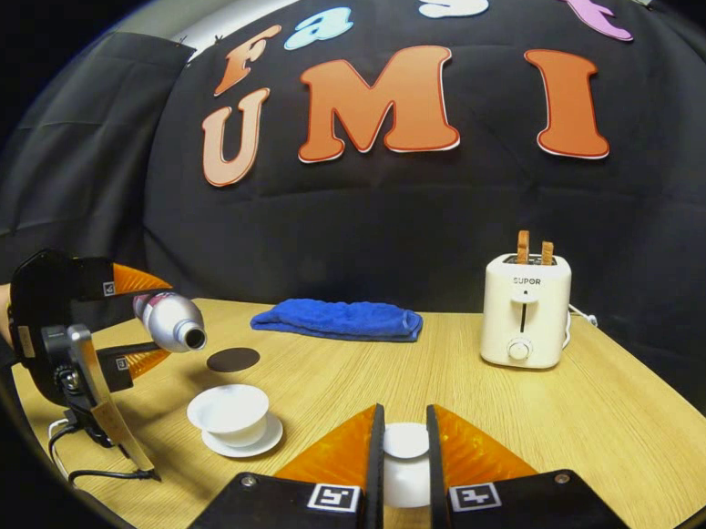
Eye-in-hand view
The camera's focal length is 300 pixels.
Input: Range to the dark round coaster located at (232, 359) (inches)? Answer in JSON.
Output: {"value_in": 18.2}
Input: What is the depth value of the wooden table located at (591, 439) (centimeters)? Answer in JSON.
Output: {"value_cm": 15.4}
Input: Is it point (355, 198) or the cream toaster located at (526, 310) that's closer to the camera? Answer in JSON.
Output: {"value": "cream toaster located at (526, 310)"}
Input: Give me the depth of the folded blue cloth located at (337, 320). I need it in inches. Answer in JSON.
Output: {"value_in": 22.8}
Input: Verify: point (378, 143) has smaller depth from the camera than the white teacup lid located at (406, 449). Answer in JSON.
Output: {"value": false}
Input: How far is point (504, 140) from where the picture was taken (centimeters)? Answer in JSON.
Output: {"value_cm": 44.3}
